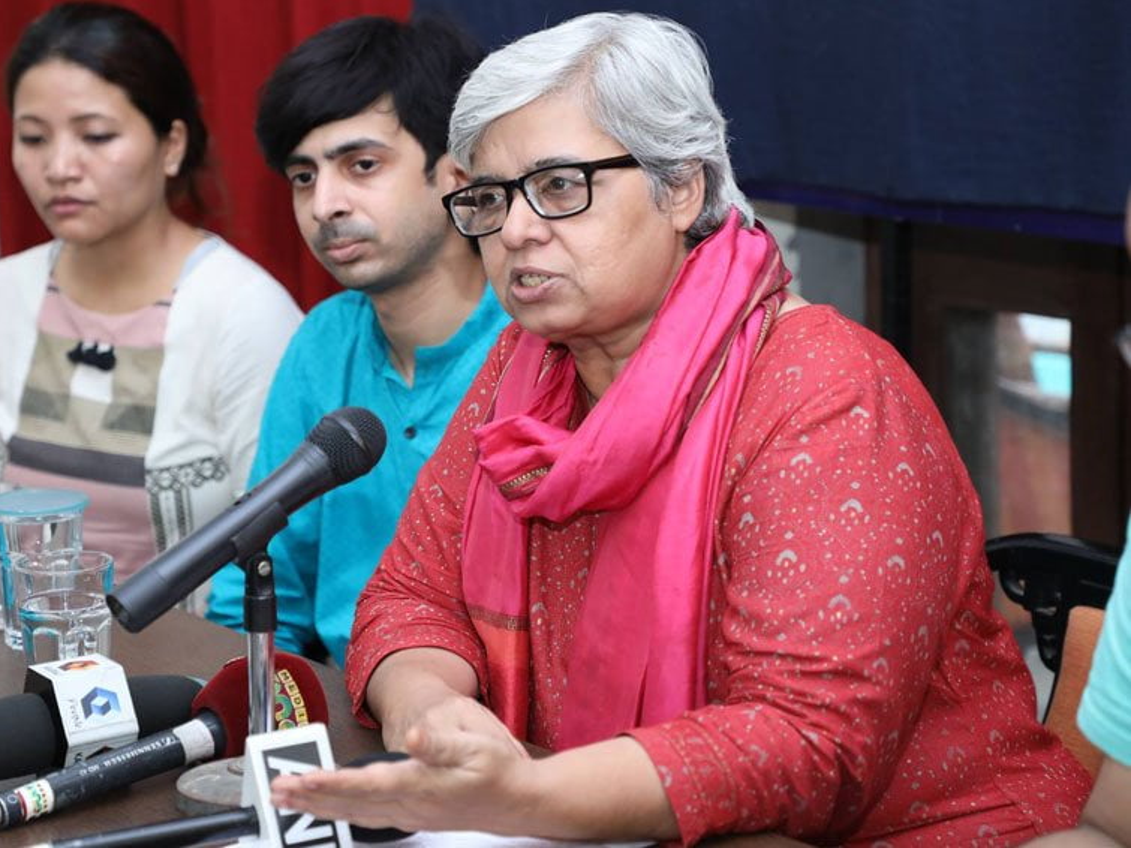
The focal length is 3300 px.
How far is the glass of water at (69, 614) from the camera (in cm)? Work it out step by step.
Edge pixels: (63, 550), (63, 659)
Actual span across the line of sight ~ 8.3 cm
Span in the image = 659 - 550 = 109 px
Distance = focal length * actual span / span in the image = 3300 * 8.3 / 109 = 251.3 cm
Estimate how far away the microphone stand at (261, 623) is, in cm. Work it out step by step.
Edge pixels: (266, 551), (186, 812)
Actual span across the line of sight ~ 18.2 cm
Span in the image = sqrt((266 - 186)**2 + (812 - 551)**2) = 273 px
Distance = focal length * actual span / span in the image = 3300 * 18.2 / 273 = 220.0 cm
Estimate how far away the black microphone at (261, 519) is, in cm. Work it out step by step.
Edge pixels: (121, 628), (377, 418)
Actual span across the line of sight ~ 21.5 cm
Span in the image = sqrt((377 - 121)**2 + (628 - 418)**2) = 331 px
Distance = focal length * actual span / span in the image = 3300 * 21.5 / 331 = 214.4 cm
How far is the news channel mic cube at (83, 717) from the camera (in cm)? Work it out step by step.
Edge pixels: (48, 662), (84, 761)
Actual span across the line of sight ~ 7.2 cm
Span in the image = sqrt((84 - 48)**2 + (761 - 662)**2) = 105 px
Distance = focal length * actual span / span in the image = 3300 * 7.2 / 105 = 226.3 cm
